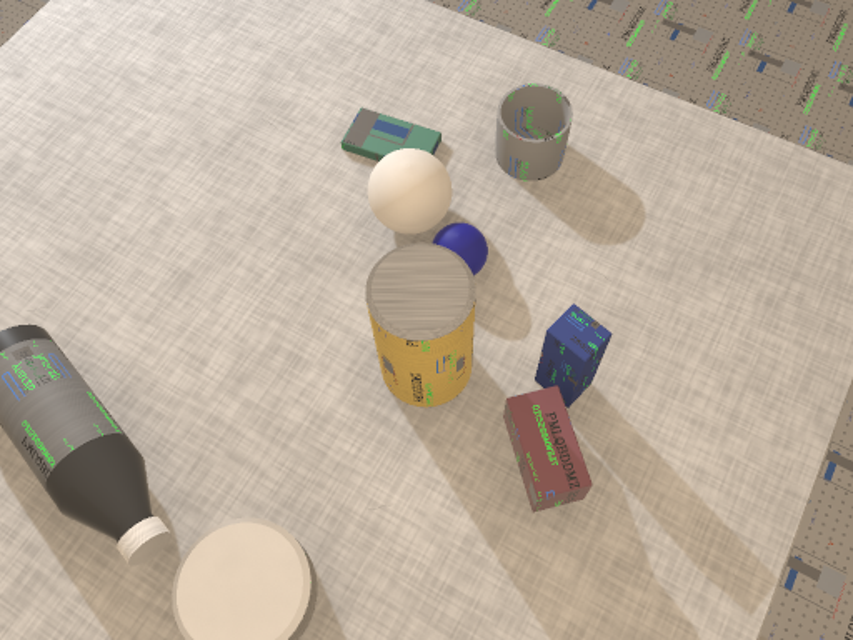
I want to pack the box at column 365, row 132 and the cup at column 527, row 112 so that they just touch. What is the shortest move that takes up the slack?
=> 1.8 in
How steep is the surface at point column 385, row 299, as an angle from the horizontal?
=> 0 deg
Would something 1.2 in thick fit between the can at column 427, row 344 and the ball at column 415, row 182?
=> yes
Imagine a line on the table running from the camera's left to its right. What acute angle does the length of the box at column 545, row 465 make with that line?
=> 76 deg
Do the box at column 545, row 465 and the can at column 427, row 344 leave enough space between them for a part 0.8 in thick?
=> yes
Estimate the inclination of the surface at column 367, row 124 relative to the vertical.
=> 90 deg
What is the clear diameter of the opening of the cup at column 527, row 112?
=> 2.1 in
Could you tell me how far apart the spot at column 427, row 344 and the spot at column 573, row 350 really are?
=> 3.7 in
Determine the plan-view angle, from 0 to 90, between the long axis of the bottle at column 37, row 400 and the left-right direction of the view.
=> 48 deg
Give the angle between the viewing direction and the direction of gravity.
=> 26 deg
